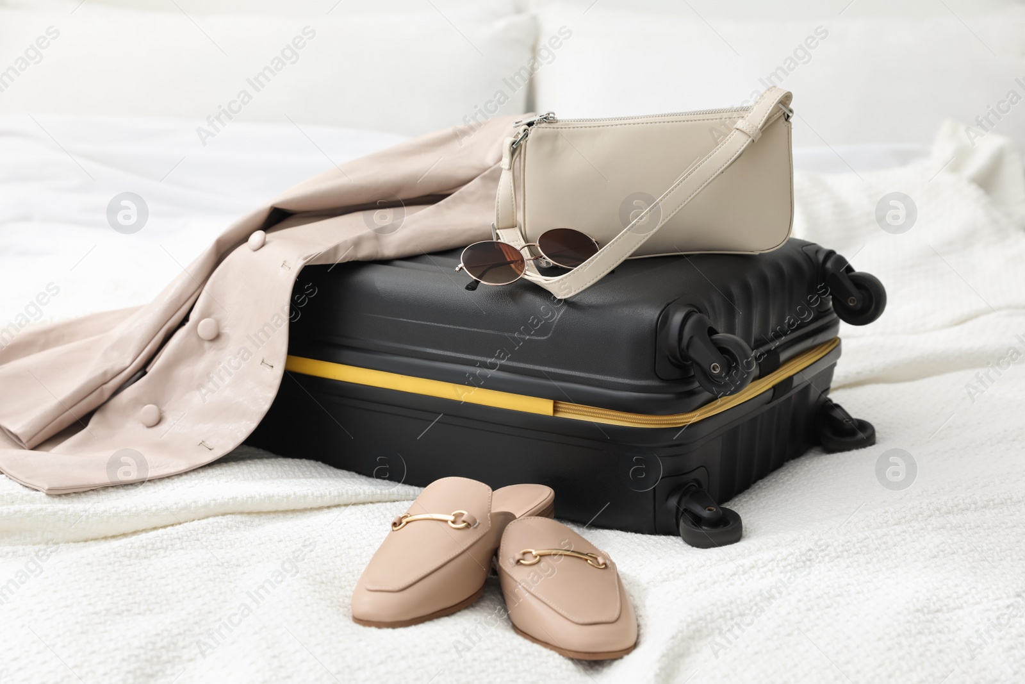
Q1. please estimate depth for the shoe gold buckle located at <450, 519>
Use metres. Round it. Tell me briefly.
A1. Close to 0.97m.

Q2. Measure the white shoulder bag for me, longest side. Use metres. Round it. Answer in a sentence.
A2. I'd put the white shoulder bag at 0.26m.

Q3. What length does the shoe gold buckle located at <450, 519> have (metres)? Round it. Answer in a sentence.
A3. It measures roughly 0.07m.

